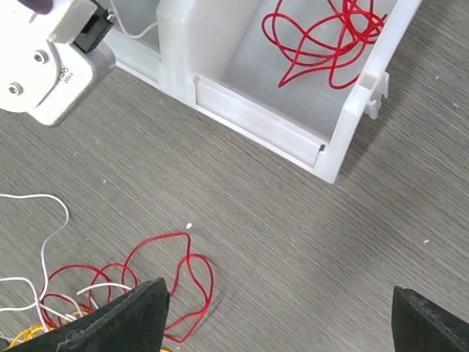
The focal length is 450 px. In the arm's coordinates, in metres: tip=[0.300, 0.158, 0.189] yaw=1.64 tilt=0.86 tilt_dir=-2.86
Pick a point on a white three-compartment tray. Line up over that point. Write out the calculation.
White three-compartment tray: pixel (204, 57)
Going straight down, the gripper lands at: (340, 255)
Offset right in the image ≈ -0.081 m
Offset up in the image ≈ 0.127 m
Image right, in the arm's axes = (cos(yaw), sin(yaw)) = (cos(1.64), sin(1.64)) = (-0.069, 0.998)
Image up, in the arm's axes = (-sin(yaw), cos(yaw)) = (-0.998, -0.069)
Move = offset right * image right + offset up * image up = -0.081 * (-0.069, 0.998) + 0.127 * (-0.998, -0.069) = (-0.121, -0.090) m
New position = tip + move = (0.300, 0.158) + (-0.121, -0.090) = (0.179, 0.068) m
Length of the move = sqrt((-0.121)^2 + (-0.090)^2) = 0.151 m
Already lined up (within 0.02 m)? 0.151 >= 0.02, so no
